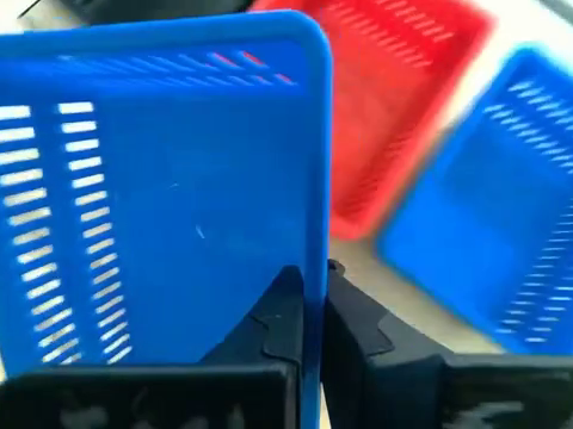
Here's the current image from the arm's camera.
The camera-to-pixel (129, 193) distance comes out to 15.3 cm.
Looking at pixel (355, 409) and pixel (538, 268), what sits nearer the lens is pixel (355, 409).
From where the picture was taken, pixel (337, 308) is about 7.9 cm away.
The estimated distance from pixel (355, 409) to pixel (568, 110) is 26.1 cm.
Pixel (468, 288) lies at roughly 25.4 cm from the camera.
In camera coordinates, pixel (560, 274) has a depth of 24.5 cm.
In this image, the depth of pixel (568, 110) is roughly 24.6 cm.
